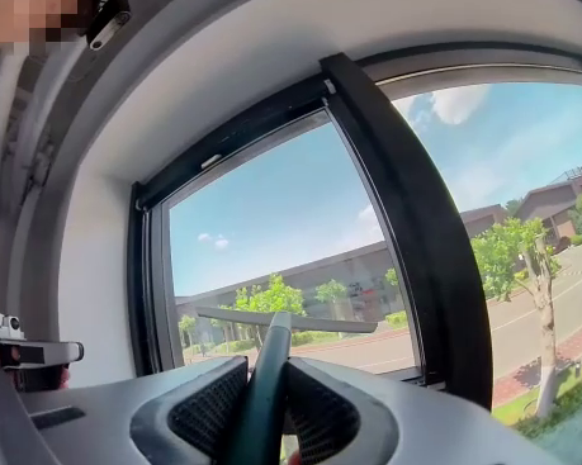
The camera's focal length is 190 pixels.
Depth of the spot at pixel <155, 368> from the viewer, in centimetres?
46 cm

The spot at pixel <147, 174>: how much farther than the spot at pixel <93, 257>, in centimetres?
25 cm

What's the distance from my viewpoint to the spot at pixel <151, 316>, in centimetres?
54 cm

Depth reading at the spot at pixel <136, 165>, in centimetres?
65 cm

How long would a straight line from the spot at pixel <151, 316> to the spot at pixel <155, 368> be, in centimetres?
19 cm

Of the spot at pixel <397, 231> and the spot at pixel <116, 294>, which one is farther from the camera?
the spot at pixel <116, 294>

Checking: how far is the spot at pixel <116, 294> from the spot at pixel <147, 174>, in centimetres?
54 cm

